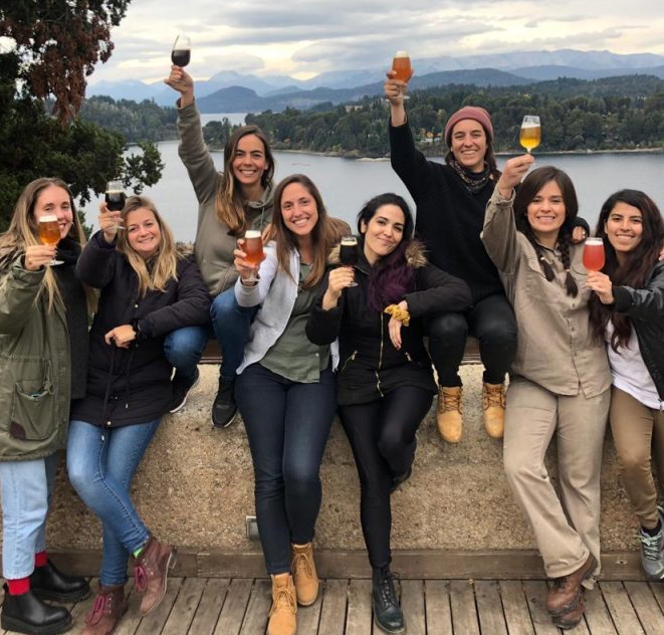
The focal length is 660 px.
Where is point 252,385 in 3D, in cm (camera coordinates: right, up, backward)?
(-36, -30, -299)

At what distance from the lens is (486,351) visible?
2961 millimetres

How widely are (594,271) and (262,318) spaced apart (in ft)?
4.76

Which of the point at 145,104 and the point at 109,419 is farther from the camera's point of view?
the point at 145,104

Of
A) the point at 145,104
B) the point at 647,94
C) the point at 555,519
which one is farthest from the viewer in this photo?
the point at 647,94

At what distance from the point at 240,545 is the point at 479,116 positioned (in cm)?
239

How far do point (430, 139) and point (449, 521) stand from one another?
90.2 inches

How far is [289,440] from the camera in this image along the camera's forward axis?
2.86 metres

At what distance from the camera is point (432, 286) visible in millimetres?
2997

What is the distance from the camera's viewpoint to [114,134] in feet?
49.7

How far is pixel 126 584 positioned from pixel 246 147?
88.4 inches

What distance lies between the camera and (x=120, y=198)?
2842mm

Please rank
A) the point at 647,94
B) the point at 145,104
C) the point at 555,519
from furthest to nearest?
the point at 647,94
the point at 145,104
the point at 555,519

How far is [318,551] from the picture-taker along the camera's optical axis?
10.5ft

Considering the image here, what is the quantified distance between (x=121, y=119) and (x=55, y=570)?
33391 mm

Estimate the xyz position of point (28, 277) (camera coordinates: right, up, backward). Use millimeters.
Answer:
(-1199, 157, -2615)

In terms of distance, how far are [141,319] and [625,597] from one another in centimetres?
251

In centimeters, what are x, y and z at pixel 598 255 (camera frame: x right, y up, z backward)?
(107, 25, -266)

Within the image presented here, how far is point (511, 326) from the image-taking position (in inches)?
115

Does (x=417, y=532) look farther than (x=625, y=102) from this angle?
No

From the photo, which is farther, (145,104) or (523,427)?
(145,104)

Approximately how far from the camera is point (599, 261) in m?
2.67

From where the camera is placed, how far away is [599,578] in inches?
123
